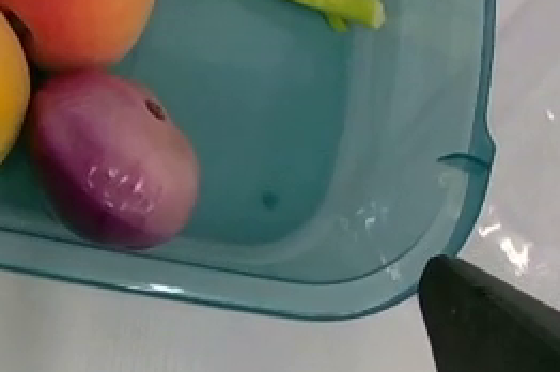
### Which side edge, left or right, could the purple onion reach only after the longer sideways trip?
Right

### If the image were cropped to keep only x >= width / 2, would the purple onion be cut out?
Yes

